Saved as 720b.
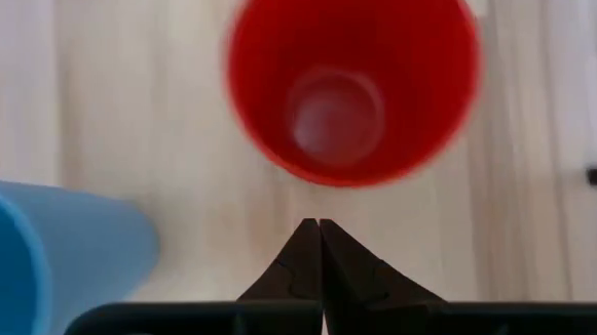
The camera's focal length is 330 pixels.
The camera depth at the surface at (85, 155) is two hundred five millimetres.
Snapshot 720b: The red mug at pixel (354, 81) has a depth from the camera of one hundred seventy-four millimetres.
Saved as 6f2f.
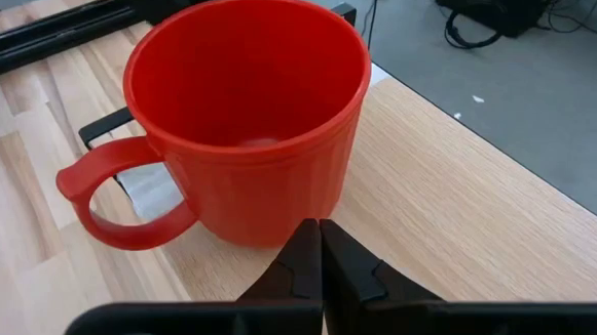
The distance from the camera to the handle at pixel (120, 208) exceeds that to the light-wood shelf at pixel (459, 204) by one hundred sixty-six millimetres.
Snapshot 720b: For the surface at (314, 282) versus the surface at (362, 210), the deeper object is the surface at (362, 210).
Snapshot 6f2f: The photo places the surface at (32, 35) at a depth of five hundred fourteen millimetres.
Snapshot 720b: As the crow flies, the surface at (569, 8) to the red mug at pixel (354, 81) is one hundred forty-five millimetres.
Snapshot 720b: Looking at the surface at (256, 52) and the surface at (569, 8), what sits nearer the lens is the surface at (256, 52).
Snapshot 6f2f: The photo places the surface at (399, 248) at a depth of one hundred seventy-two millimetres.
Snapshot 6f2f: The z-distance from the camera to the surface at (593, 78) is one thousand six hundred fifty-six millimetres.
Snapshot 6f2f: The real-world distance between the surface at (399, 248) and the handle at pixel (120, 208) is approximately three hundred three millimetres.
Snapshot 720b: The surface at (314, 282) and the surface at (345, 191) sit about one hundred thirty-four millimetres from each other.
